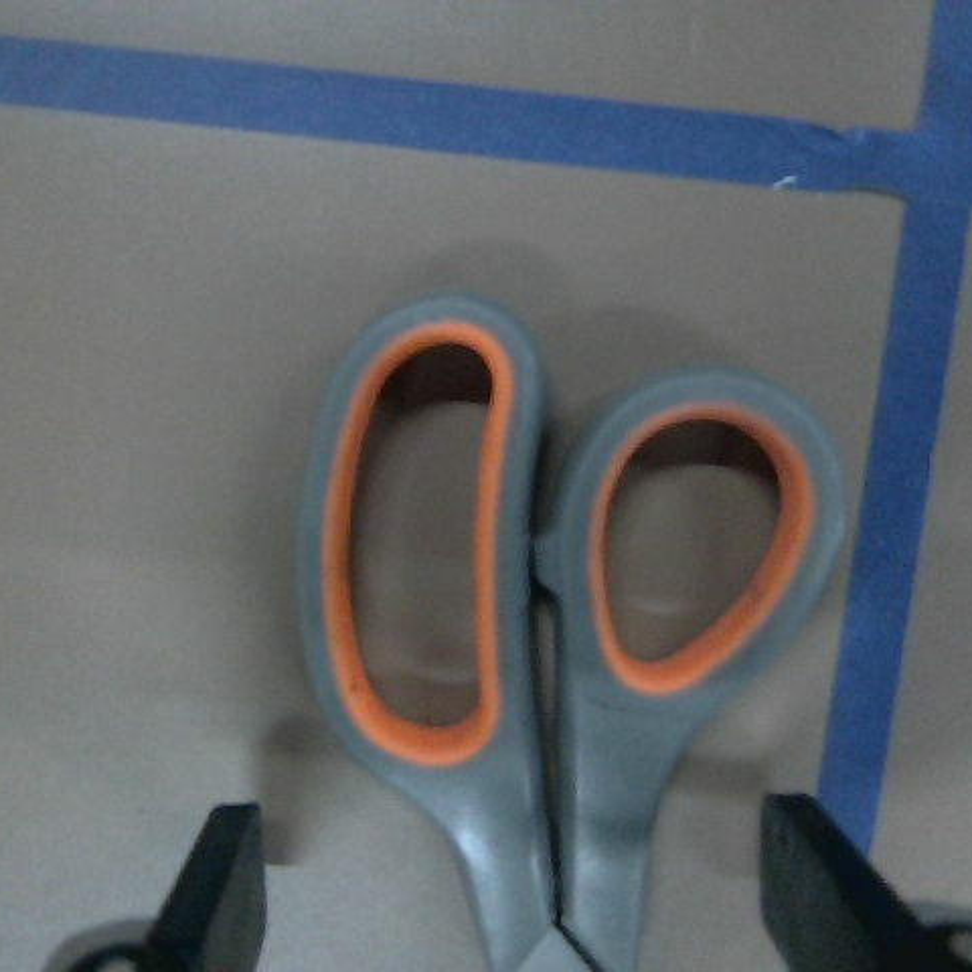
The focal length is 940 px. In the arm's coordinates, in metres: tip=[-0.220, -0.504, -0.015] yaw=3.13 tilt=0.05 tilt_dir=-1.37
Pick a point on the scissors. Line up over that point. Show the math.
Scissors: at (561, 906)
Where the gripper would land: (507, 828)
Gap right in the image ≈ 0.007 m
Gap up in the image ≈ -0.005 m
Image right, in the arm's axes = (cos(yaw), sin(yaw)) = (cos(3.13), sin(3.13)) = (-1.000, 0.012)
Image up, in the arm's axes = (-sin(yaw), cos(yaw)) = (-0.012, -1.000)
Move = gap right · image right + gap up · image up = 0.007 · (-1.000, 0.012) + (-0.005) · (-0.012, -1.000) = (-0.007, 0.005) m
Target = tip + move = (-0.220, -0.504) + (-0.007, 0.005) = (-0.227, -0.499) m
Length of the move = √((-0.007)² + 0.005²) = 0.009 m
Already lined up (within 0.02 m)? 0.009 < 0.02, so yes
